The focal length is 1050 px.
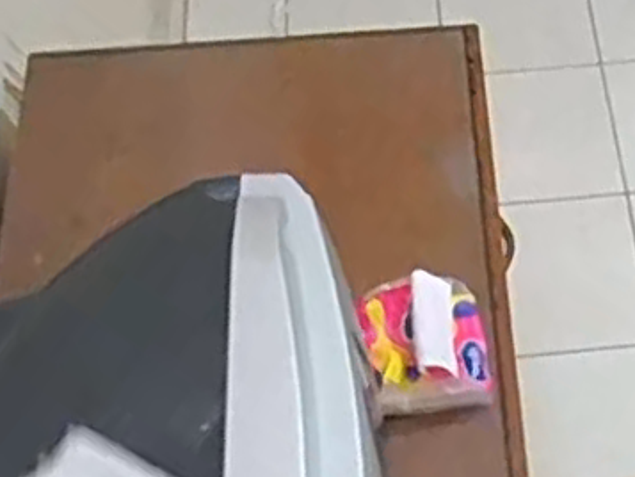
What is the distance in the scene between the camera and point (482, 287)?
0.96 metres

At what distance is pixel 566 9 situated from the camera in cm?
196.2

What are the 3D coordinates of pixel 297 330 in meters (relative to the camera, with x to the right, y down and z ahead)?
(-0.010, 0.051, 0.586)

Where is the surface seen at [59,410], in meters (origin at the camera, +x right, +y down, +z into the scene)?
(-0.131, 0.089, 0.567)

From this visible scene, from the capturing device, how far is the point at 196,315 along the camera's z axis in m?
0.58

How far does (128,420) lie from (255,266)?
4.36 inches

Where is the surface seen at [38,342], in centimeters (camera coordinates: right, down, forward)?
(-14.5, 5.6, 58.5)

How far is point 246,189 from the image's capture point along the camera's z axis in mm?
629

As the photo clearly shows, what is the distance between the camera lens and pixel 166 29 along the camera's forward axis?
2202 mm

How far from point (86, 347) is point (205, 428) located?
0.09 meters

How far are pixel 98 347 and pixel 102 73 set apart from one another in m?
0.58

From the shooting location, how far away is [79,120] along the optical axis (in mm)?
1106

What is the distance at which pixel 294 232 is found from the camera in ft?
2.02

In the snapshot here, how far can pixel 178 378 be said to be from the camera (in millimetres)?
568

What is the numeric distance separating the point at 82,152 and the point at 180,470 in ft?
1.97

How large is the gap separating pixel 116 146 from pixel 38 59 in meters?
0.18

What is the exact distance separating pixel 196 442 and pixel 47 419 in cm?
7.9

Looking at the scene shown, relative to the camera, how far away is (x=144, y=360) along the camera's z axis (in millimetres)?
576
